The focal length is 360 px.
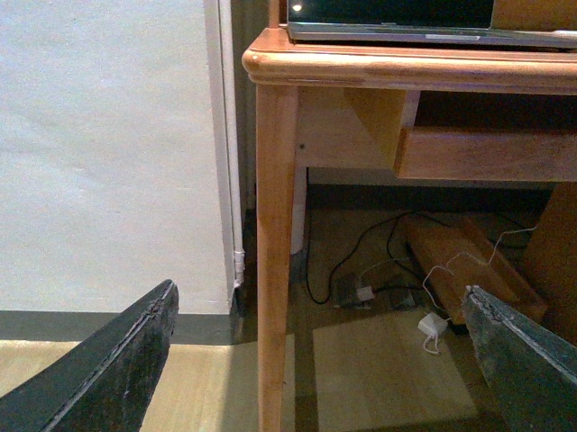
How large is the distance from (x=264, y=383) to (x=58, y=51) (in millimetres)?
625

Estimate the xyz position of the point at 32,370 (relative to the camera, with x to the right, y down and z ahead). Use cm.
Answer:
(-59.7, 35.0, 83.4)

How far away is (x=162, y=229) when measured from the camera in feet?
2.511

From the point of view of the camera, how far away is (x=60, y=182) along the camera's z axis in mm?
695

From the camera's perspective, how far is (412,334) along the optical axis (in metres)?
0.942

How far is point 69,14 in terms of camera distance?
0.552m

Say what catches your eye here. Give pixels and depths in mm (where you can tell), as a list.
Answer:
- floor cables (364, 293)
- desk leg (275, 270): 439 mm

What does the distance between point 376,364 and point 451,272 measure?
0.343 metres

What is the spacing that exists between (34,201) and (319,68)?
0.683 m

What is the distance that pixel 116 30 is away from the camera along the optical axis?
56.7 centimetres

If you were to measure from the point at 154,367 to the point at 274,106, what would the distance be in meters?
0.279

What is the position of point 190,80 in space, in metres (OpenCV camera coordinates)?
(-0.167, -0.242, 0.615)

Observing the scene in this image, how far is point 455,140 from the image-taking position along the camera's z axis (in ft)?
1.061

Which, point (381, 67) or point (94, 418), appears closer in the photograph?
point (94, 418)

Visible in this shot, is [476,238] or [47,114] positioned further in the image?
[476,238]

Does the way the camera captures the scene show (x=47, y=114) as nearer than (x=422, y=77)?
No

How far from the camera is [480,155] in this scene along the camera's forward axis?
0.330 m

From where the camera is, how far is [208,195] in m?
0.733
